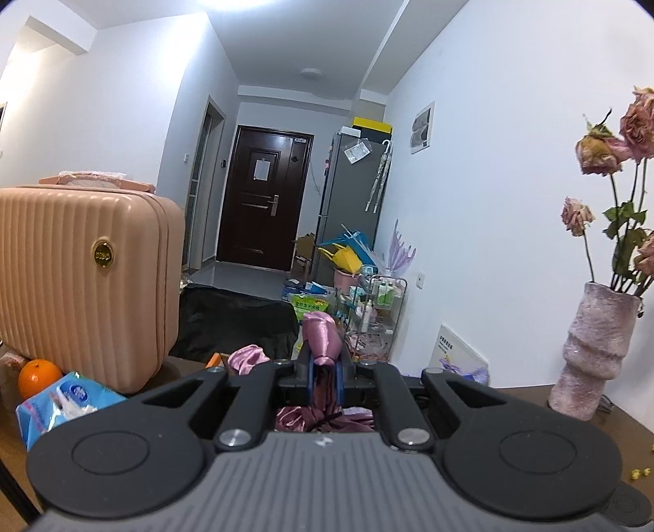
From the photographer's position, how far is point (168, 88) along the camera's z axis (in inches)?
78.30

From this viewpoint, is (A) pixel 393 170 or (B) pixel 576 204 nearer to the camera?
(B) pixel 576 204

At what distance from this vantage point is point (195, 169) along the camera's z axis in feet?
10.561

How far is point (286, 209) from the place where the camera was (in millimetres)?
4413

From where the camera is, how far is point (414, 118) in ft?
7.016

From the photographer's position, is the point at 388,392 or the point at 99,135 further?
the point at 99,135

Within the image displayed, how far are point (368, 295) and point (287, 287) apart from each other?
54.19 inches

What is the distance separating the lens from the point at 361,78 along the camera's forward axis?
3.107 meters

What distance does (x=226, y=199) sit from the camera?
4.299 meters

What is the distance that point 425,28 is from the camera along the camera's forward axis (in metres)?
1.659

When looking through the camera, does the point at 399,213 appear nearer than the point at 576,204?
No

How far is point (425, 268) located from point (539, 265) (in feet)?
2.952

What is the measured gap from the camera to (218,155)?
3.604 metres

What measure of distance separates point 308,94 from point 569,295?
426.8 cm

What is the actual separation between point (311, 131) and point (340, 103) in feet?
1.973

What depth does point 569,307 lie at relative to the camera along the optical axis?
2.104 feet

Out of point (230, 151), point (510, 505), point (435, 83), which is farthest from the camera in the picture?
point (230, 151)

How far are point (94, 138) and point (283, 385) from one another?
307.0 centimetres

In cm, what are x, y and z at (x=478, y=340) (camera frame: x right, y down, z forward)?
(59.5, 26.2, 106.6)

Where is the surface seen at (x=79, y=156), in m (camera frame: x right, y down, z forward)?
(-2.272, -1.081, 1.977)

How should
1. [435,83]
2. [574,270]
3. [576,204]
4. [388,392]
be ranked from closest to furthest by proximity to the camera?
[388,392]
[576,204]
[574,270]
[435,83]

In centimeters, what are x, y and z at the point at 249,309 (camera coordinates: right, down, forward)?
(-27.5, 13.2, 108.2)

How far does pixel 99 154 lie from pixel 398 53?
9.222 feet
